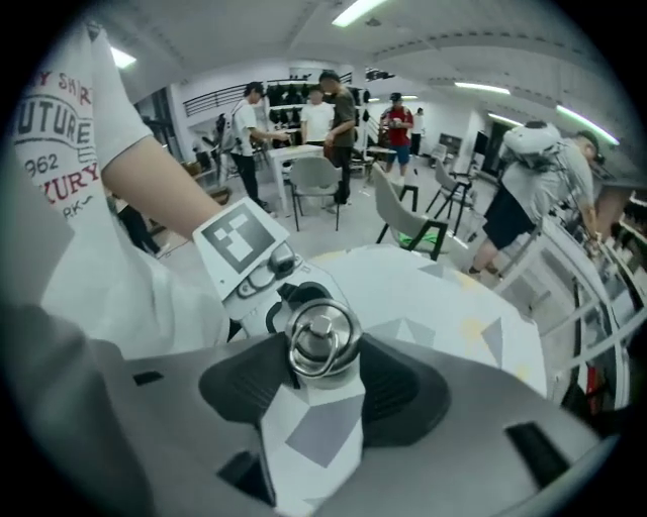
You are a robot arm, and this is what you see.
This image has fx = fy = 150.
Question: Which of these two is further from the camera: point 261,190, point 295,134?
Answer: Point 261,190 is further.

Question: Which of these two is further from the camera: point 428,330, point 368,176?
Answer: Point 368,176 is further.

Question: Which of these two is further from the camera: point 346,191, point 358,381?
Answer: Point 346,191 is further.

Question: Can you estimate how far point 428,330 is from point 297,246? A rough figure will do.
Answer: Looks like 138 cm.

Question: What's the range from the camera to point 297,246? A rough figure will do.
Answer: Depth: 149 cm.

